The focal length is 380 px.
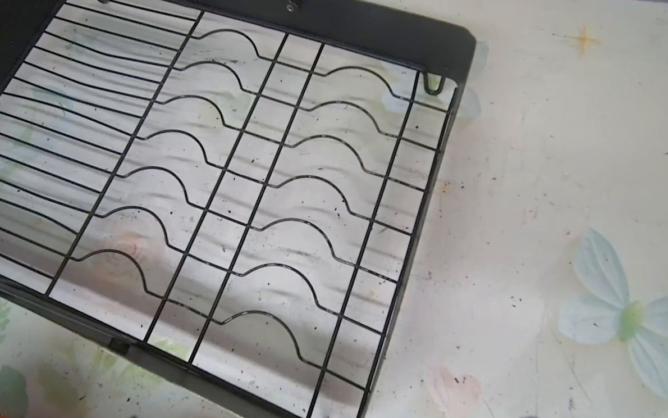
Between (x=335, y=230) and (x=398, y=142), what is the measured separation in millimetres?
85

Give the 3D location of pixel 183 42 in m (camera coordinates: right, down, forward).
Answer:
(-0.141, -0.144, 0.357)

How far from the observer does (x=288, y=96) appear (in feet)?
1.08

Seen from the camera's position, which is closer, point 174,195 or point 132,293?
point 132,293

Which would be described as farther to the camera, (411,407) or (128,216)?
(128,216)

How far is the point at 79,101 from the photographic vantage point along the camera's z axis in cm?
35.4

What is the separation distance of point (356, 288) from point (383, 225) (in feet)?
0.16

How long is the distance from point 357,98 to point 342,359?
0.650 ft

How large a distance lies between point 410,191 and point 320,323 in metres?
0.12

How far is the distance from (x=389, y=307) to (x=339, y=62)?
0.20 meters

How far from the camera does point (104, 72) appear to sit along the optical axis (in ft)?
1.19

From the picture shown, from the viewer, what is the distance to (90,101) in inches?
14.00

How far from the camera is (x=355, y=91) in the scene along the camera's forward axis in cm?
32.9

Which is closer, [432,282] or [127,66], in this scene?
[432,282]

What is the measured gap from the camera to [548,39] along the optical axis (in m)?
0.36

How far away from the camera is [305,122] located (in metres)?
0.32

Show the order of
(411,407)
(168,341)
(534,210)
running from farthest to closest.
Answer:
(534,210), (168,341), (411,407)

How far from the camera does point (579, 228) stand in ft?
0.98

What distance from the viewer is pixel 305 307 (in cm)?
28.3

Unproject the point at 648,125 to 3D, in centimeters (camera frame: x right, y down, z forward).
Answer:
(26.7, -6.6, 32.7)

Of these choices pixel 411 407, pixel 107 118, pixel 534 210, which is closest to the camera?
pixel 411 407

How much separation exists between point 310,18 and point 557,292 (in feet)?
0.94

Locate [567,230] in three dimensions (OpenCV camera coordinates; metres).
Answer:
(0.185, 0.016, 0.300)
